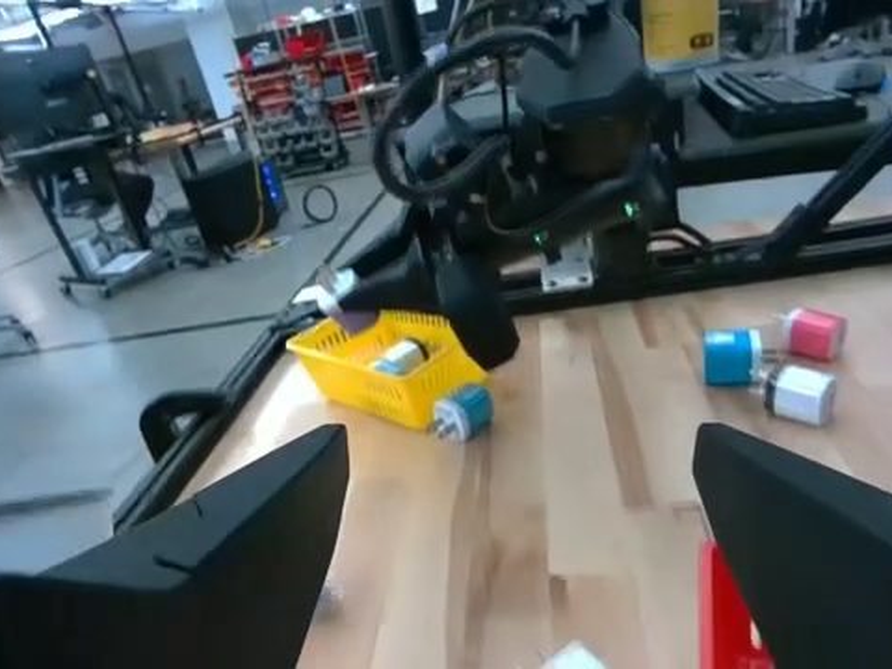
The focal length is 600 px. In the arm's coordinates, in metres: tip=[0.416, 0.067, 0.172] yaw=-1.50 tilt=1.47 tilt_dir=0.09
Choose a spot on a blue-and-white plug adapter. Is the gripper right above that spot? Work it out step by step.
Blue-and-white plug adapter: at (461, 411)
Where the gripper would land: below the picture
Error right in the picture ≈ -0.051 m
Error up in the picture ≈ 0.269 m
Picture right, in the arm's axes = (cos(yaw), sin(yaw)) = (cos(-1.50), sin(-1.50)) = (0.071, -0.997)
Picture up, in the arm's axes = (-sin(yaw), cos(yaw)) = (0.997, 0.071)
Move = error right · picture right + error up · picture up = -0.051 · (0.071, -0.997) + 0.269 · (0.997, 0.071) = (0.265, 0.070) m
Goal = tip + move = (0.416, 0.067) + (0.265, 0.070) = (0.681, 0.137) m
Length of the move = √(0.265² + 0.070²) = 0.274 m
Lined up (within 0.02 m)? 0.274 ≥ 0.02, so no
